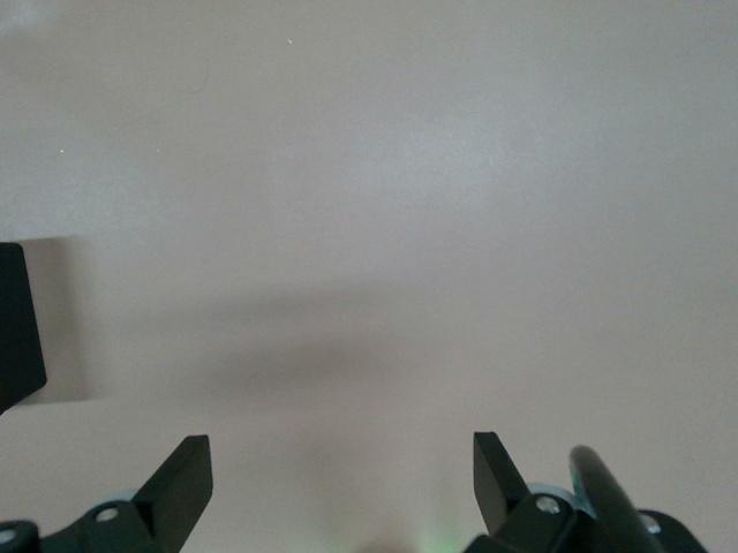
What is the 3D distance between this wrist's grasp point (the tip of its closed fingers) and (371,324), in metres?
0.488

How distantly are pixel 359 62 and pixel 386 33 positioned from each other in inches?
2.06

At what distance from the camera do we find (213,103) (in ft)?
2.014

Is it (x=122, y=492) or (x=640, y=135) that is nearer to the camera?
(x=640, y=135)

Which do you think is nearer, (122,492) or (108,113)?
(108,113)

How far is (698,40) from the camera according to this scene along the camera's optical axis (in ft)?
1.915

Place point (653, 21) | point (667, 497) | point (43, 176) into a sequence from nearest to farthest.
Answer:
point (653, 21), point (43, 176), point (667, 497)

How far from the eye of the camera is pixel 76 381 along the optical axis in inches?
26.71

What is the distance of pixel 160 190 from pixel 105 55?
195mm

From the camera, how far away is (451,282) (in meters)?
0.640

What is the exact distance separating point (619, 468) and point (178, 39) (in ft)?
2.924

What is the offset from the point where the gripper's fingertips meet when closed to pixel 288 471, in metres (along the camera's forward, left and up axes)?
(0.525, 0.118, -0.241)

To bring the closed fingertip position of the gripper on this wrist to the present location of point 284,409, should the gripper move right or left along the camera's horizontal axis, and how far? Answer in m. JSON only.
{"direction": "left", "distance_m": 0.122}

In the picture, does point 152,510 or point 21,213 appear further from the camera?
point 21,213

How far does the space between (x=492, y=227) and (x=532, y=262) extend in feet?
0.247

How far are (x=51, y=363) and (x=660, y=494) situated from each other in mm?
952

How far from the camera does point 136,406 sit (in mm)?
681

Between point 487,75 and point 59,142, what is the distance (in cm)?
60.5

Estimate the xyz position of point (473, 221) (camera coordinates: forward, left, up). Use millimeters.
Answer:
(627, -142, 79)

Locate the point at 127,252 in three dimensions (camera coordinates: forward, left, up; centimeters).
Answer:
(64.7, 35.7, 3.7)

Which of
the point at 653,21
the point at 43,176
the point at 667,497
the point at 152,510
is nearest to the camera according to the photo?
the point at 152,510

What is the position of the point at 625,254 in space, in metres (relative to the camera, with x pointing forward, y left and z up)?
(0.627, -0.358, 0.034)

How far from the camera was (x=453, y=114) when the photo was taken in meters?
0.607

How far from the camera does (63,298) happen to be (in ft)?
2.164

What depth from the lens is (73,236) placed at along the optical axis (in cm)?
64.6

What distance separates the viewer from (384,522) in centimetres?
69.6

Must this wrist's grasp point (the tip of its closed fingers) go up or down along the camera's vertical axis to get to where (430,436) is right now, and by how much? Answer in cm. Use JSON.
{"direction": "down", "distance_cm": 17.9}
